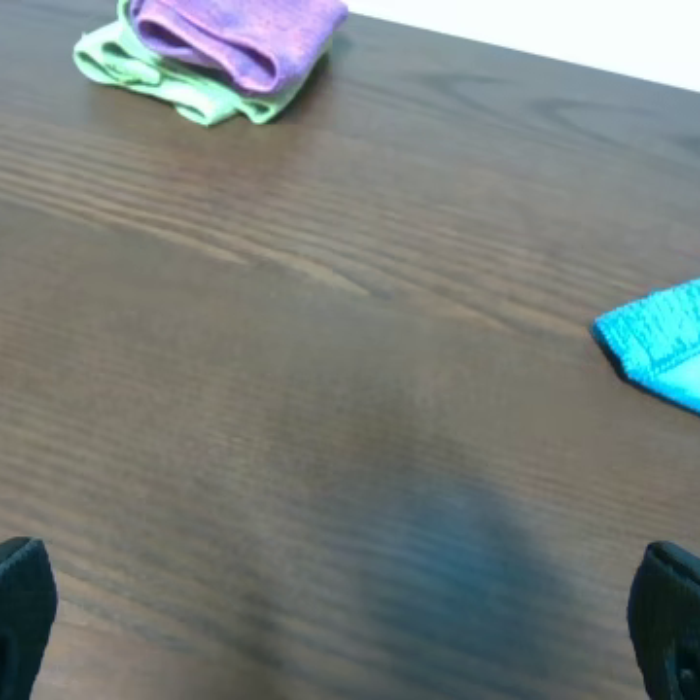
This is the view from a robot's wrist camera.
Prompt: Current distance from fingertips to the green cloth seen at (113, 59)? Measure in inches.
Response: Approx. 15.6 inches

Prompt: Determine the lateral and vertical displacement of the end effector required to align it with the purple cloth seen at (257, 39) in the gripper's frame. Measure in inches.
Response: Left by 1.8 inches, up by 2.9 inches

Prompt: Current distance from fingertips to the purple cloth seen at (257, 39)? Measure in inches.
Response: Approx. 14.0 inches

